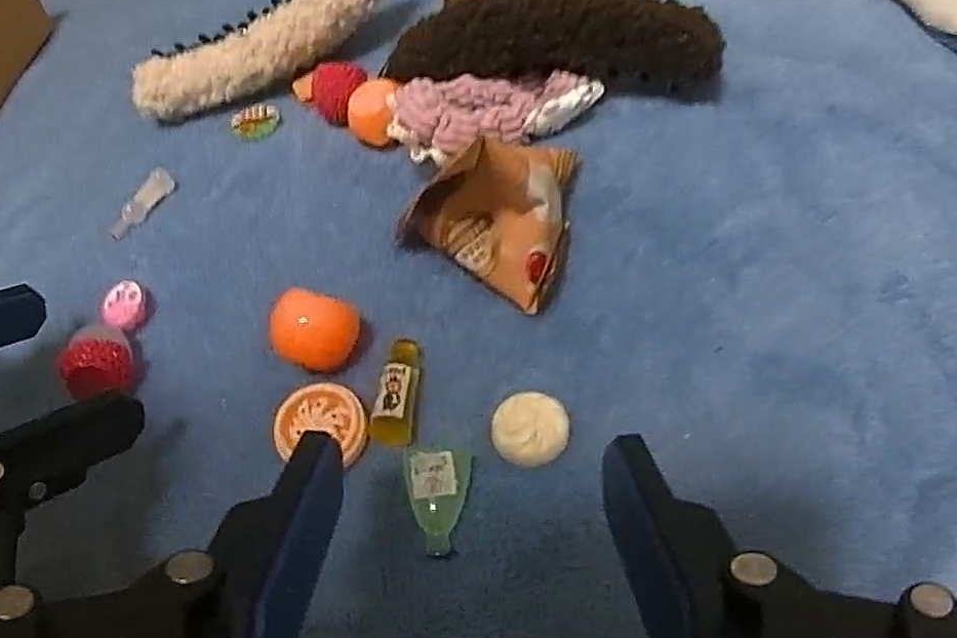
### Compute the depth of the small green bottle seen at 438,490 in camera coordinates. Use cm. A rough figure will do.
14 centimetres

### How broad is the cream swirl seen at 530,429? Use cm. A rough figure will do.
2 centimetres

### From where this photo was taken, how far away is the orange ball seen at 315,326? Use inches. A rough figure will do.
6 inches

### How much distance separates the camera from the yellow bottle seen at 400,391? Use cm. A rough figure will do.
16 centimetres

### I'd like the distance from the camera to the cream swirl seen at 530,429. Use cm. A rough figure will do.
15 centimetres

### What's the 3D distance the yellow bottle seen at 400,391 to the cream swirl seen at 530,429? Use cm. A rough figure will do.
3 centimetres

